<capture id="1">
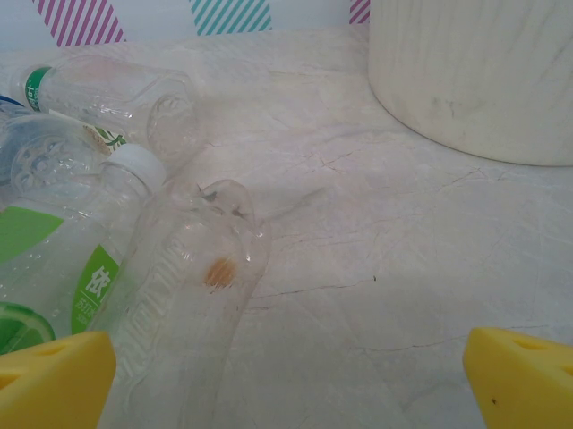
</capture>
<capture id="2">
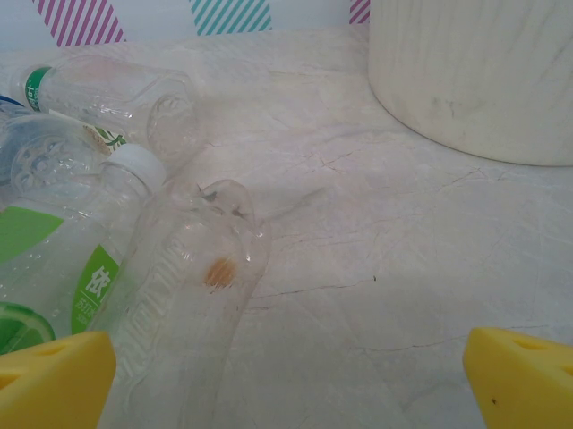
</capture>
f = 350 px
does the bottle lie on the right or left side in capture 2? left
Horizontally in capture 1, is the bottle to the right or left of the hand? left
